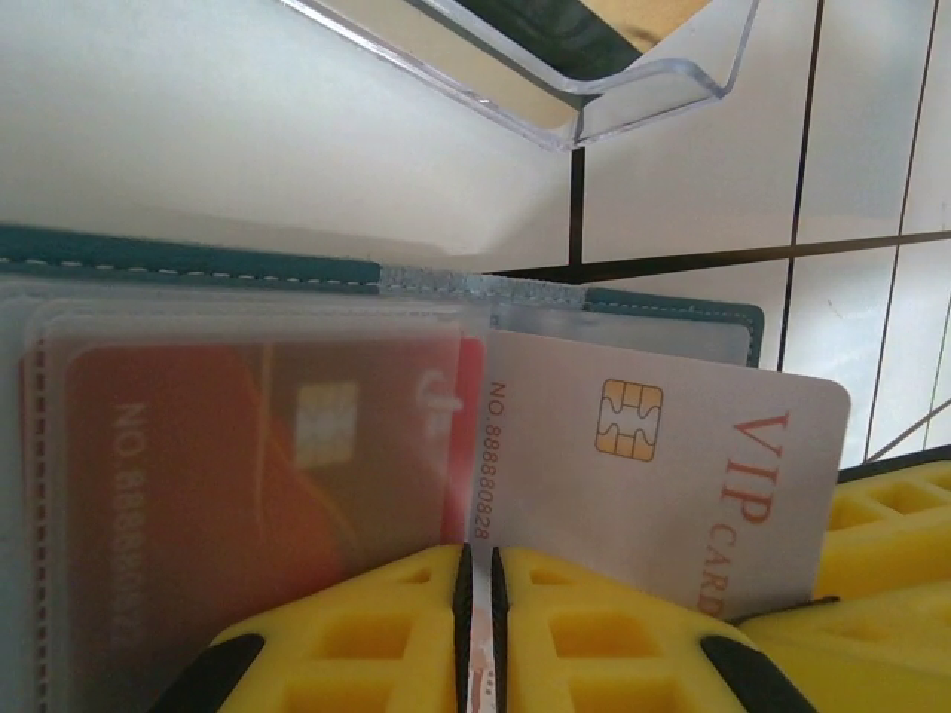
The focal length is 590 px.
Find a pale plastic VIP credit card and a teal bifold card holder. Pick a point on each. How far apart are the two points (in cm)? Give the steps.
Pale plastic VIP credit card: at (653, 474), depth ≈ 8.1 cm
Teal bifold card holder: at (179, 248), depth ≈ 7.1 cm
Difference in the image plane ≈ 6.7 cm
Depth difference = 8.1 - 7.1 = 1.0 cm
Distance = √(difference in the image plane² + depth difference²) = √(6.7² + 1.0²) = 6.8 cm
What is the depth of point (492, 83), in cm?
9.2
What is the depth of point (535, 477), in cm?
8.9
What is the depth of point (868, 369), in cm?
24.1
